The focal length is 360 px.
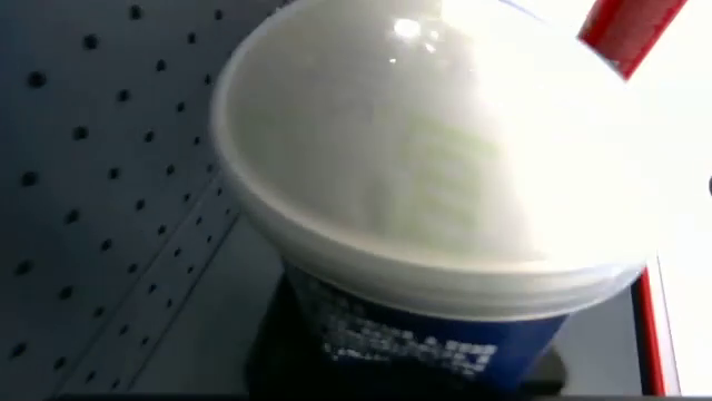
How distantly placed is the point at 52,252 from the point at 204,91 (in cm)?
11.9

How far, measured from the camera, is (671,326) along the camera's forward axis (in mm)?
235

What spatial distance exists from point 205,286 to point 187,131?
108mm

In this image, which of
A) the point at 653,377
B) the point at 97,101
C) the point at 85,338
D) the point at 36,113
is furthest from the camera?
the point at 653,377

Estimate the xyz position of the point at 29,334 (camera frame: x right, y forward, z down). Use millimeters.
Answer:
(-140, 156, 54)

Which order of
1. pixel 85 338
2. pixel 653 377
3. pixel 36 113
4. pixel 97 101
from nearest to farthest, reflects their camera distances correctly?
pixel 36 113
pixel 97 101
pixel 85 338
pixel 653 377

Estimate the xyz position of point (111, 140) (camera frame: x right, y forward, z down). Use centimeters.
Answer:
(-11.4, 16.9, -3.1)

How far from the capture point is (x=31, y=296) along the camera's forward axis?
0.500 feet

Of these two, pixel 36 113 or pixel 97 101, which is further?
pixel 97 101

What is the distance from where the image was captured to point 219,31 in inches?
8.86

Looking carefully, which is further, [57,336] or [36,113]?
[57,336]

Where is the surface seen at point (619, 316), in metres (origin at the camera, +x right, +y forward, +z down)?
(0.170, 0.235, 0.071)

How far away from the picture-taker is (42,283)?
0.155 meters

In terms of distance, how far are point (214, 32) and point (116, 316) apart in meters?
0.173

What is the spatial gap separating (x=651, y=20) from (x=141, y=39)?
0.386 metres

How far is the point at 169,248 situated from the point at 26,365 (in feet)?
0.273

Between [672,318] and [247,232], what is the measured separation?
301 millimetres

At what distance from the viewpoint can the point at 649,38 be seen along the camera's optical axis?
31.8 cm

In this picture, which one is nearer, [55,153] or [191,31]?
[55,153]

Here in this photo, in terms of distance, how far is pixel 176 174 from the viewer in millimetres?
215

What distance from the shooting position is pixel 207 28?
213 millimetres

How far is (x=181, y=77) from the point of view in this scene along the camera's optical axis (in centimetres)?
20.3

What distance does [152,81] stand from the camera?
0.606ft
